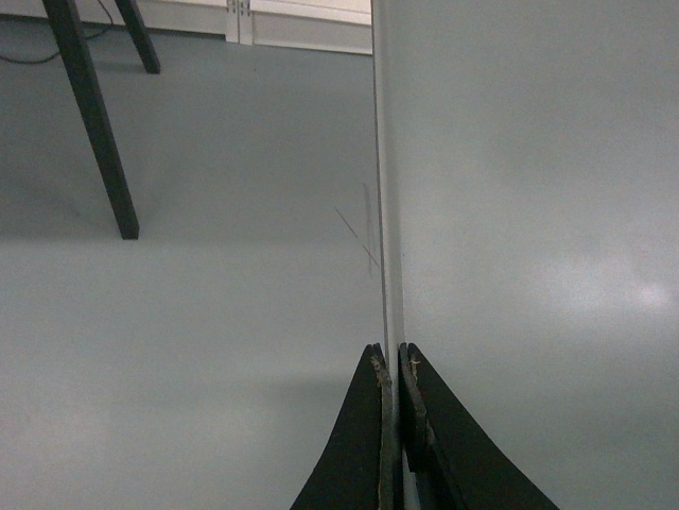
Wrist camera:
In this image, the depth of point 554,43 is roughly 149mm.
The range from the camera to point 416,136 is 123mm.
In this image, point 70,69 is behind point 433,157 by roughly 619mm.
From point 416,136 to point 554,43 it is 71mm.
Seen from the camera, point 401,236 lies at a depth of 114mm.
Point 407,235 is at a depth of 114mm.
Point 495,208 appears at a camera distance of 122mm.
